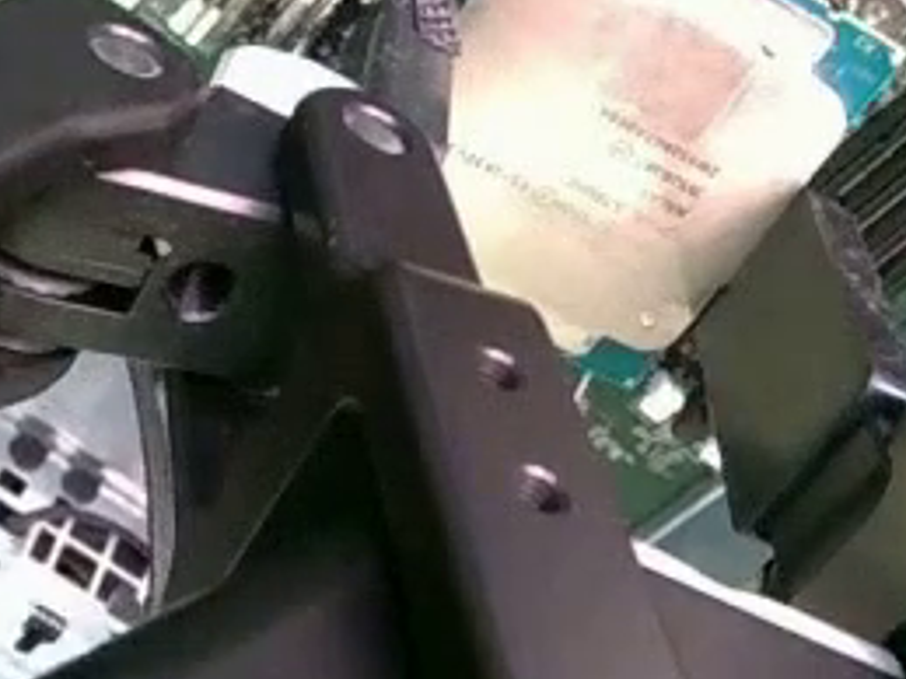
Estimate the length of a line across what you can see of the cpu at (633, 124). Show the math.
Physical size ≈ 4.2 cm
Endpoints: (466, 12), (771, 216)
Size in pixels = √((771 - 466)² + (216 - 12)²) = 367 px
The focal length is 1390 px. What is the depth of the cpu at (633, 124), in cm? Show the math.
Distance from the camera = focal length × physical size / size in pixels = 1390 × 4.2 / 367 = 15.9 cm
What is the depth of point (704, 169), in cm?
15.3
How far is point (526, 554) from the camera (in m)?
0.076
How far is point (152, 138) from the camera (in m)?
0.104
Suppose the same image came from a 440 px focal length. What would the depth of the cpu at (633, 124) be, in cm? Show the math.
Distance from the camera = focal length × physical size / size in pixels = 440 × 4.2 / 367 = 5.0 cm
